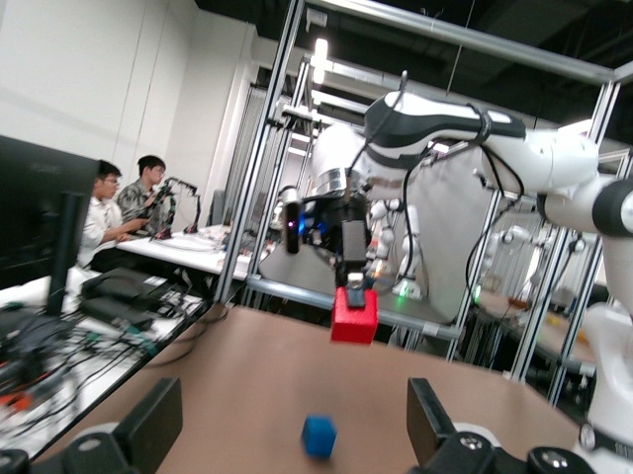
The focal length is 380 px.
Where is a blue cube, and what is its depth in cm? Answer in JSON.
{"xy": [318, 434], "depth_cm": 69.8}
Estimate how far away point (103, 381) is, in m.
0.75
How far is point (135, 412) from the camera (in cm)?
12.1
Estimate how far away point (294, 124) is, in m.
1.37
